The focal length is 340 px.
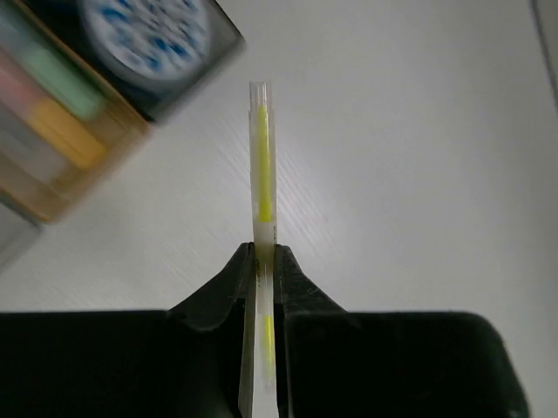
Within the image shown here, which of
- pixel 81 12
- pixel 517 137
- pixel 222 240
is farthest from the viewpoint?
pixel 517 137

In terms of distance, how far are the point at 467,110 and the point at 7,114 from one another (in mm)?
421

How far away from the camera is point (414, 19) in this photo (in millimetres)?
330

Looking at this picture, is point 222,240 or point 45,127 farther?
point 222,240

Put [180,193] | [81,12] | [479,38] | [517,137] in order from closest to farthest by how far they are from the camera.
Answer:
1. [81,12]
2. [180,193]
3. [479,38]
4. [517,137]

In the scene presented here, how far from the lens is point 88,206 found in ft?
0.800

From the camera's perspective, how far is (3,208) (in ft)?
0.721

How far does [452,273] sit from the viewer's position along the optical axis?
1.391 feet

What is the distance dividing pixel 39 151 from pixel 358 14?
10.95 inches

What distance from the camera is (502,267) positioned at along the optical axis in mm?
466

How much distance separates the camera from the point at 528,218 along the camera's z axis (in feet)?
1.544

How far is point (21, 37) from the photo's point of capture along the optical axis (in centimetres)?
19.6

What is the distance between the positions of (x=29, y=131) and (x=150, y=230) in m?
0.100

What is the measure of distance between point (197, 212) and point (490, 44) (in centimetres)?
37.2

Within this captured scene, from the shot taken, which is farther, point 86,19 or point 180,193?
point 180,193

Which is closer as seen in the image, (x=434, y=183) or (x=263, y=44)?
(x=263, y=44)

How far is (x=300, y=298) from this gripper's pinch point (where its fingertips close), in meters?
0.065

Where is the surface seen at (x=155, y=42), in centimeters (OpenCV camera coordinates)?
(-6.6, -9.0, 17.6)

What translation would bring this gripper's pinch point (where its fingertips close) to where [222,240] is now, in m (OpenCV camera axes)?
(-0.044, 0.007, 0.141)

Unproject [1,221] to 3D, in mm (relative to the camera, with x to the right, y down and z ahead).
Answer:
(-184, 5, 221)

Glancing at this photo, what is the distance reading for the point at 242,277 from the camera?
4.01 inches

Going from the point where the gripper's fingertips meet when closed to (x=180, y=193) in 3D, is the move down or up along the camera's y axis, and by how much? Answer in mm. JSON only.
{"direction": "up", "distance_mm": 32}

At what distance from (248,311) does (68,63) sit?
20.9 cm

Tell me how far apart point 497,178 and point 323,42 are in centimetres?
28.9

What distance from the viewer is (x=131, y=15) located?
16.9cm

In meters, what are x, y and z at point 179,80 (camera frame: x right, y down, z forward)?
(-0.058, -0.075, 0.192)

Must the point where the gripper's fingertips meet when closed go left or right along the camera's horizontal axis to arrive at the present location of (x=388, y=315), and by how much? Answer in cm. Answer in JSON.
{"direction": "right", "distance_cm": 1.6}
